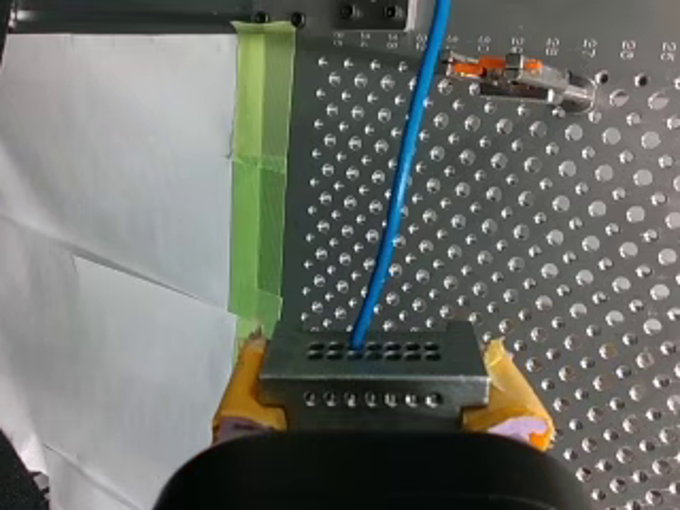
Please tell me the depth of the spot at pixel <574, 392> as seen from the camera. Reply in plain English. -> Close to 0.380 metres.
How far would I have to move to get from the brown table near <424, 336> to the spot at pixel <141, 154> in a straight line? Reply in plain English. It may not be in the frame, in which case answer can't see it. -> can't see it
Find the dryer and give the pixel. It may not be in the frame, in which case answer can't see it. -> can't see it
